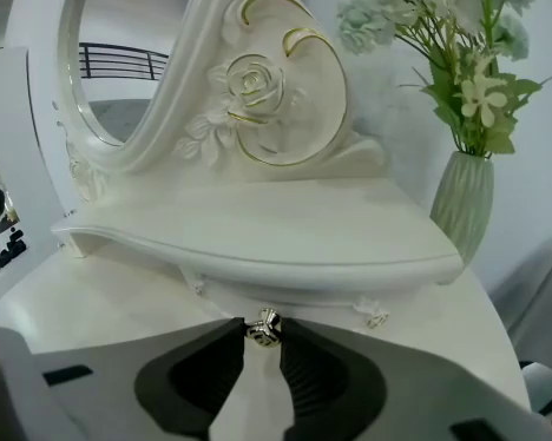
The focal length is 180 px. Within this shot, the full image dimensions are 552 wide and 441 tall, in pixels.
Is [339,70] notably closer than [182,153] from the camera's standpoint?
Yes

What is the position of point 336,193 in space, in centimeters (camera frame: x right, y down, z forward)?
(4.9, -2.2, 14.1)

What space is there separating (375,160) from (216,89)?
0.589 ft

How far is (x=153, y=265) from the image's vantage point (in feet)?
0.76

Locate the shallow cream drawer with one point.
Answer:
[322, 302]

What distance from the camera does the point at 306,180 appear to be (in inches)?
7.07

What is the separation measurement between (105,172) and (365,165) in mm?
447

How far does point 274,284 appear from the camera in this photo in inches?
3.02

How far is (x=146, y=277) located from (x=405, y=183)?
34.1 centimetres

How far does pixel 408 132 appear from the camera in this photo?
13.8 centimetres

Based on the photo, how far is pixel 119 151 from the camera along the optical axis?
22.8 centimetres

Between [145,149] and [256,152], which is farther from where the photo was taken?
[145,149]

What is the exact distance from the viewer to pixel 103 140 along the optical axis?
260 mm

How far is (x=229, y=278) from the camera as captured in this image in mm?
82

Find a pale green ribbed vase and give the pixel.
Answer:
(460, 206)

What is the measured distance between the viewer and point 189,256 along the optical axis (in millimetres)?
89

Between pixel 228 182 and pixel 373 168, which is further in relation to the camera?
pixel 228 182

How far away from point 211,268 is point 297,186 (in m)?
0.12

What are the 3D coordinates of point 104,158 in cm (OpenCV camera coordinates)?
(-32.5, -12.5, 24.6)
